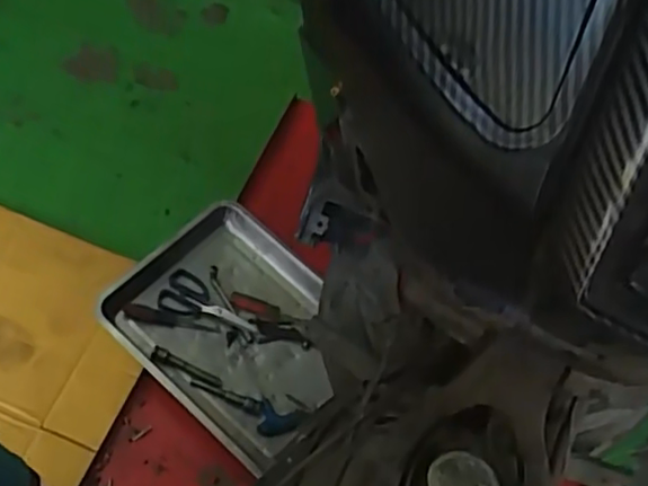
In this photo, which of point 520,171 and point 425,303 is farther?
point 425,303

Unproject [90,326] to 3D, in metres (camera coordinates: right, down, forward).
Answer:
(-0.443, 0.158, 1.301)

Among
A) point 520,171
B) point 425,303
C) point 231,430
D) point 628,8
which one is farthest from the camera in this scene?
point 231,430

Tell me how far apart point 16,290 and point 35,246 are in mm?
112

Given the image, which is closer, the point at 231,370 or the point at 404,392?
the point at 404,392

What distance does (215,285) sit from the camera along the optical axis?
1.263 meters

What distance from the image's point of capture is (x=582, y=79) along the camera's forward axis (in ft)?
1.118

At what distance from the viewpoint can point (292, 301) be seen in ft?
4.291

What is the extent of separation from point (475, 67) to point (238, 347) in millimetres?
933

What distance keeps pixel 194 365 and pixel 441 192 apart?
30.43 inches

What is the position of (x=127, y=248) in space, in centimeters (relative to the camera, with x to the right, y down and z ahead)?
(-42.0, 1.2, 148.9)

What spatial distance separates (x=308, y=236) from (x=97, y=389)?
66.6 centimetres

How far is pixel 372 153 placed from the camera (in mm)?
579

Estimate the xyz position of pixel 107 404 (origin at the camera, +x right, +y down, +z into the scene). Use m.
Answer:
(-0.401, 0.300, 1.266)

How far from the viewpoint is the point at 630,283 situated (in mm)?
366

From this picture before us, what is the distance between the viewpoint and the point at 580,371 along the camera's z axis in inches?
23.44

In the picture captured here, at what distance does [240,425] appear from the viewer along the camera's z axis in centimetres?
113.7

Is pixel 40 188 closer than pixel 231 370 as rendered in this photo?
No

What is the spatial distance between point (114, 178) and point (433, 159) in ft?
4.092

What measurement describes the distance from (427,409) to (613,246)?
0.302 m

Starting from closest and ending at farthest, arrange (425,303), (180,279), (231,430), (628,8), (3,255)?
1. (628,8)
2. (425,303)
3. (231,430)
4. (180,279)
5. (3,255)

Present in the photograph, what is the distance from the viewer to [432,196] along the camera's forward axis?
515 millimetres

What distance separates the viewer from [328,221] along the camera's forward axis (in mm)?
825
